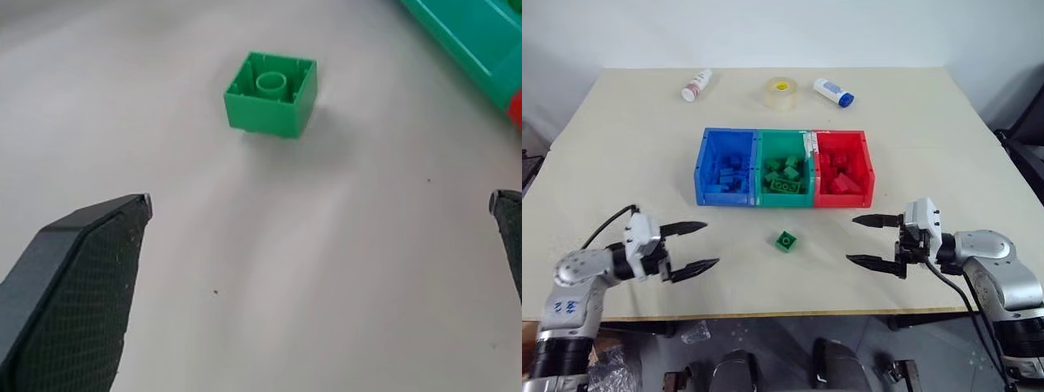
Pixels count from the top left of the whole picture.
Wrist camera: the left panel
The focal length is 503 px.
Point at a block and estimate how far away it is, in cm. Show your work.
Pixel: (270, 93)
Edge pixels: (264, 133), (276, 56)
Size in the image = √((276 - 264)² + (133 - 56)²) = 78 px
True size ≈ 3.5 cm
Distance from the camera = focal length × true size / size in the image = 503 × 3.5 / 78 = 22.6 cm
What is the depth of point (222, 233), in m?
0.197
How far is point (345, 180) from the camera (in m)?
0.212
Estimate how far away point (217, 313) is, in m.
0.174
